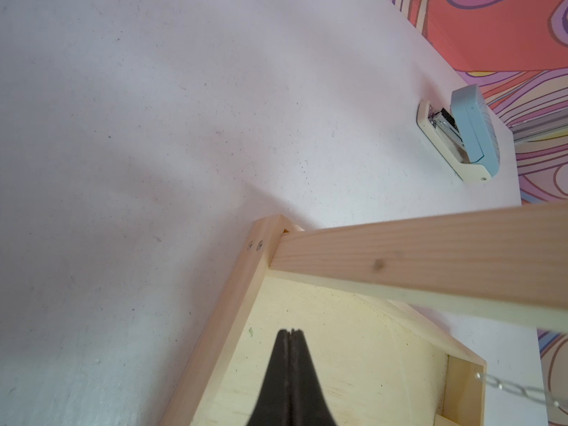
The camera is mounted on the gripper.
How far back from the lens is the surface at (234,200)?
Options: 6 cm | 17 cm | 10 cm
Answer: 17 cm
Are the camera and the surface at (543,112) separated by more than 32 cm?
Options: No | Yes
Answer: Yes
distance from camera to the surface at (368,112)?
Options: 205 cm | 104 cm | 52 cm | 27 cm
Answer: 27 cm
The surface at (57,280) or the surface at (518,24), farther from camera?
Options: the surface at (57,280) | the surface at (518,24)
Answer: the surface at (518,24)
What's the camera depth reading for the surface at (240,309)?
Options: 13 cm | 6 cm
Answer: 13 cm
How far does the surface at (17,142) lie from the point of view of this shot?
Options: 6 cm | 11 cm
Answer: 11 cm
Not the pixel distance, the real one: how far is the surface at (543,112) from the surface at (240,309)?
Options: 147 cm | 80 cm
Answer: 80 cm
